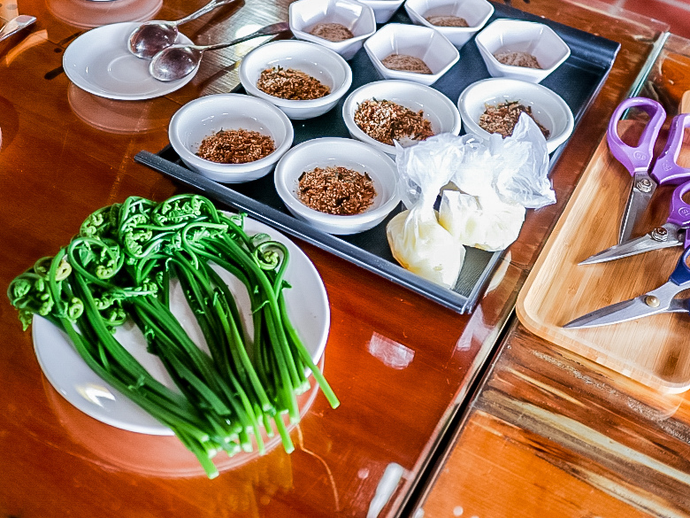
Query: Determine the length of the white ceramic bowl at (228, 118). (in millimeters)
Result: Roughly 113 mm.
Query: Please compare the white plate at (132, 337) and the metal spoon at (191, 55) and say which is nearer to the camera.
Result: The white plate.
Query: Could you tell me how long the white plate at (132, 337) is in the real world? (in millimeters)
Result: Roughly 204 mm.
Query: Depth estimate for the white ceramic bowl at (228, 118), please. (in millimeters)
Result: Roughly 874 mm.
